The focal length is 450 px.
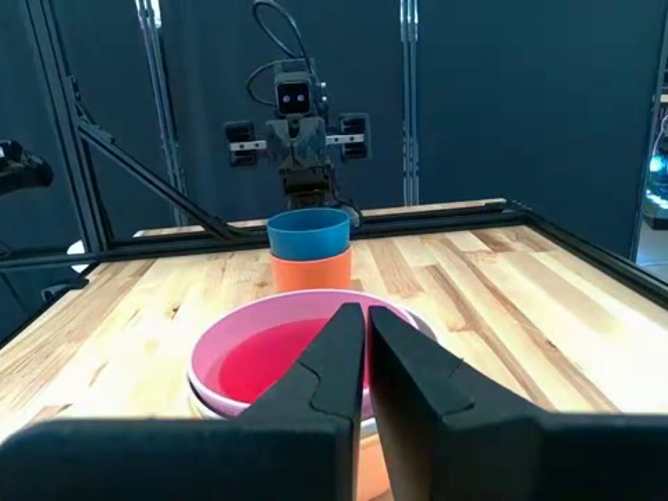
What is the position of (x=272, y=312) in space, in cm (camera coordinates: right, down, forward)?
(-4.9, 4.8, 35.3)

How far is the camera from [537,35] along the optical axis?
123.8 centimetres

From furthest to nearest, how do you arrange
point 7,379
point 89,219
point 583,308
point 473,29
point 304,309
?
point 473,29 > point 89,219 > point 583,308 > point 7,379 > point 304,309

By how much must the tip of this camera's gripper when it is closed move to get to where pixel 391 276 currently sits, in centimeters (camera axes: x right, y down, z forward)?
(6.9, 1.6, 49.9)

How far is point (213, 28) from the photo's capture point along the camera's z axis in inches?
47.63

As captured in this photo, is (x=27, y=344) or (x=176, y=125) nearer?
(x=27, y=344)

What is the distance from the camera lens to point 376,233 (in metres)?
0.775

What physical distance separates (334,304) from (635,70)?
1.358 metres

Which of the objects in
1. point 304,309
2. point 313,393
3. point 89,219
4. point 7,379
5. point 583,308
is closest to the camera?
point 313,393

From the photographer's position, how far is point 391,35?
4.033 ft

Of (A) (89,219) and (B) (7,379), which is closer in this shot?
(B) (7,379)

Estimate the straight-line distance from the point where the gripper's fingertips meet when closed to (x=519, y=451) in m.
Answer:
0.069

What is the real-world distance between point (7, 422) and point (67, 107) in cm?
46.1

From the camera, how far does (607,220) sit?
1.426 metres

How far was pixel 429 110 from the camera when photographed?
1293mm

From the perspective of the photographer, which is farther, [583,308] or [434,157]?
[434,157]

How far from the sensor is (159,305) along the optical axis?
575 millimetres

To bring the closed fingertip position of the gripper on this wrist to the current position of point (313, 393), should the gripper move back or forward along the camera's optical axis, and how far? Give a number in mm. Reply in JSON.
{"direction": "back", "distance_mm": 46}

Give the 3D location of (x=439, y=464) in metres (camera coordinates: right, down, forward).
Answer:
(0.014, 0.029, 0.061)

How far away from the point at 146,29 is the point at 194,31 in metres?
0.126

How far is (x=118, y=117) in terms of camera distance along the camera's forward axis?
50.21 inches

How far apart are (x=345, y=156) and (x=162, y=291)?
31.2 centimetres

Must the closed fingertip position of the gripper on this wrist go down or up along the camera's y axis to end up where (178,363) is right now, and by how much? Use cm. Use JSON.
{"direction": "down", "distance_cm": 9.4}

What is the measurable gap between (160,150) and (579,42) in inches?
47.87

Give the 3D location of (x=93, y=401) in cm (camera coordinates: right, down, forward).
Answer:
(-21.4, 13.5, 39.4)

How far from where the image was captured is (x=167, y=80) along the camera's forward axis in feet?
4.094

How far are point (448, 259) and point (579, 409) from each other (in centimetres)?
32.9
